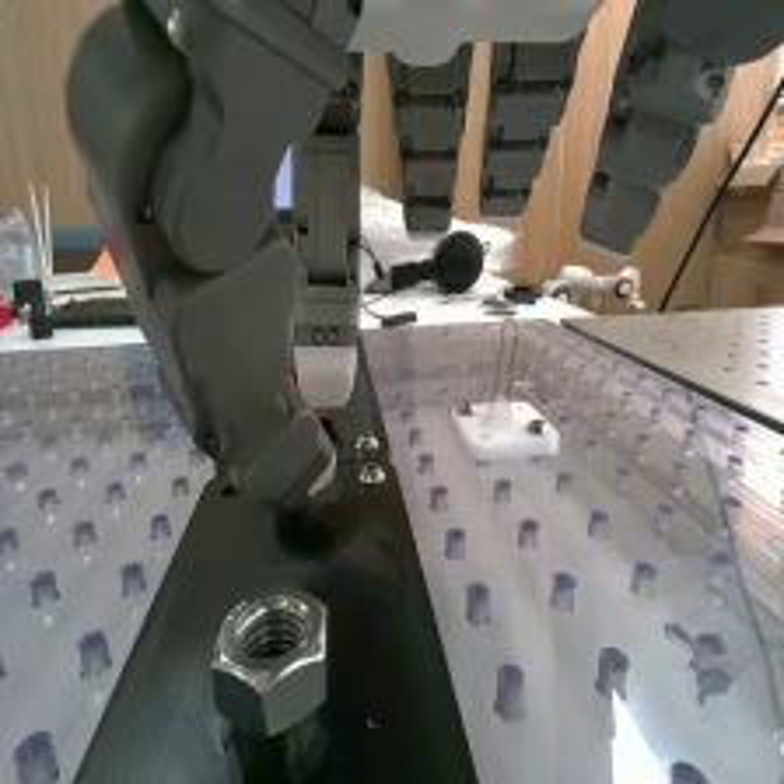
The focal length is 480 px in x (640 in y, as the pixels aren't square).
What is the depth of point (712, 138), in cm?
268.3
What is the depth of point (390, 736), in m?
0.087
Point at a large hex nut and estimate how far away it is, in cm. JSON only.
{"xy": [264, 677], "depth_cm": 7.4}
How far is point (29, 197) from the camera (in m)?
2.306
